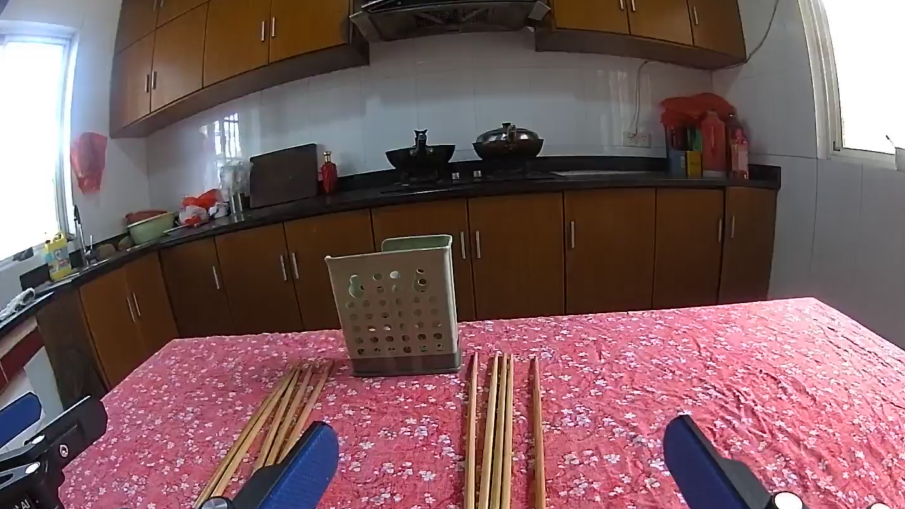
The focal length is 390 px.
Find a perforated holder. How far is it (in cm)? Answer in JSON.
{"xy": [394, 297], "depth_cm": 40.1}
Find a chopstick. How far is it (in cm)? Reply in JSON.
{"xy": [472, 394], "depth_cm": 38.5}
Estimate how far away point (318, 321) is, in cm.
157.4
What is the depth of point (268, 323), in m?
1.544
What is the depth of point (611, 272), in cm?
164.6
